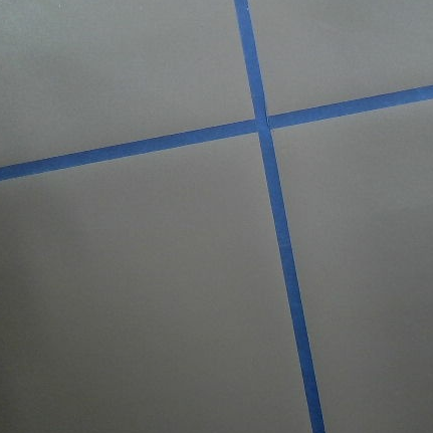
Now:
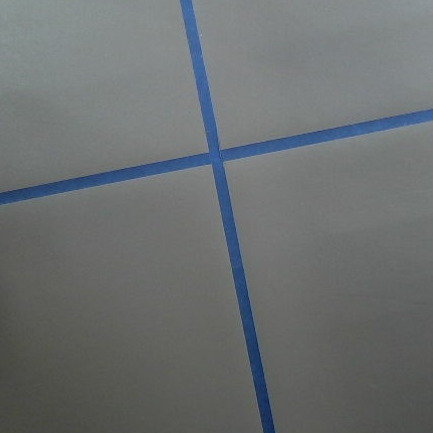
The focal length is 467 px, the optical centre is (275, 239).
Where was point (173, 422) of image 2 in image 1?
[214, 410]
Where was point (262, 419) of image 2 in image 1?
[310, 409]
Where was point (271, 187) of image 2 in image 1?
[324, 158]
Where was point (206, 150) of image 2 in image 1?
[252, 116]
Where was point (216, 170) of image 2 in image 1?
[263, 139]
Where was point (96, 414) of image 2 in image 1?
[133, 401]
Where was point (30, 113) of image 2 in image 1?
[58, 73]
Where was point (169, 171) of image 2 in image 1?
[211, 139]
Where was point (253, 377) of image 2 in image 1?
[301, 364]
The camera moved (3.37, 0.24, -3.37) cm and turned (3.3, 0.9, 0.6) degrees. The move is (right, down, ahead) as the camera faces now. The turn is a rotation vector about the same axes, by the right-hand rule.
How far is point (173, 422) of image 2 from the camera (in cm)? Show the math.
In image 1: (214, 410)
Lens distortion: small
Without the rotation = (214, 410) rotated by (-3.3, -0.9, -0.6) degrees = (207, 442)
Disparity in x = 207 - 173 = 34 px
Pixels from centre = 207 - 275 = -68 px
Depth = (focal length × move right - pixels from centre × move ahead) / disparity = (467 × 3.37 - (-68) × (-3.37)) / 34 = (1573.79 - 229.16) / 34 = 1344.63 / 34 = 39.5 cm
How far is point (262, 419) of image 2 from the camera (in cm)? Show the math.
In image 1: (310, 409)
Lens distortion: small
Without the rotation = (310, 409) rotated by (-3.3, -0.9, -0.6) degrees = (305, 440)
Disparity in x = 305 - 262 = 43 px
Pixels from centre = 305 - 275 = 30 px
Depth = (focal length × move right - pixels from centre × move ahead) / disparity = (467 × 3.37 - 30 × (-3.37)) / 43 = (1573.79 - (-101.1)) / 43 = 1674.89 / 43 = 39.0 cm
